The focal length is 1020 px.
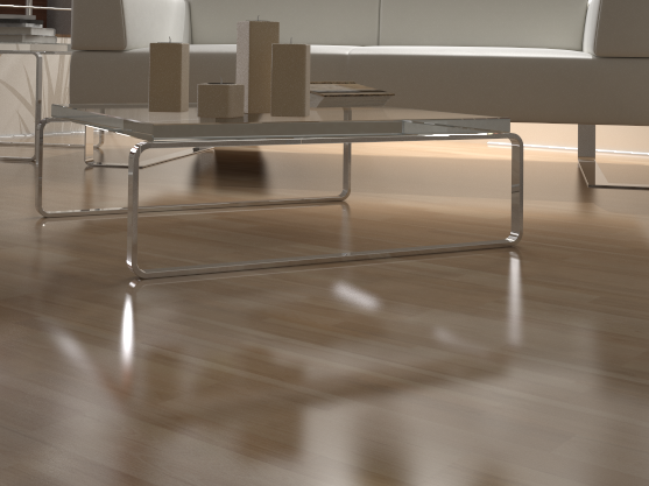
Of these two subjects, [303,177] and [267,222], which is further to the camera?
[303,177]

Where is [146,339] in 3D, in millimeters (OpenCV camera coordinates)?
(-227, 120, 1346)

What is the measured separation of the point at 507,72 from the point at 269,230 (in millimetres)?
1034

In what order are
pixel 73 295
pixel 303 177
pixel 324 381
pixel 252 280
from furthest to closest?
pixel 303 177 → pixel 252 280 → pixel 73 295 → pixel 324 381

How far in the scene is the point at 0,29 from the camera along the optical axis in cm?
345

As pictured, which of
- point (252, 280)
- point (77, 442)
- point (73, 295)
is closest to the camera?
point (77, 442)

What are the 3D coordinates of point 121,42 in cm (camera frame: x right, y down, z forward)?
(-63, -61, 308)

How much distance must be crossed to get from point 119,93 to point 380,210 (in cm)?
106

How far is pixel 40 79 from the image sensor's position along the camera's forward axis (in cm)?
338

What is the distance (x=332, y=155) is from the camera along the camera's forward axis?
12.5ft

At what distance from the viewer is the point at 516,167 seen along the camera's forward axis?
203cm

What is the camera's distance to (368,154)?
12.7ft

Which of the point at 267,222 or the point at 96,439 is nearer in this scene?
the point at 96,439

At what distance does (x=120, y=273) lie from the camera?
1.73m

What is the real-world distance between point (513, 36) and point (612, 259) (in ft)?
5.43

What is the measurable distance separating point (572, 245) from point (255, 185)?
3.52 feet

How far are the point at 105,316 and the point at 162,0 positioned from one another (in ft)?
7.09

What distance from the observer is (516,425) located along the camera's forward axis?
1077mm

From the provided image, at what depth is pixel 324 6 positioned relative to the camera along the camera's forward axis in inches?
140

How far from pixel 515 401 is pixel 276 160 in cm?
251

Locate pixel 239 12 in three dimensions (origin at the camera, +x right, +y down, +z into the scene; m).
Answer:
(-0.31, -0.82, 3.61)

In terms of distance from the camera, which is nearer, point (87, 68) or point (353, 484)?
point (353, 484)

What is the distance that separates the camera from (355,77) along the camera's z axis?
2.95 meters
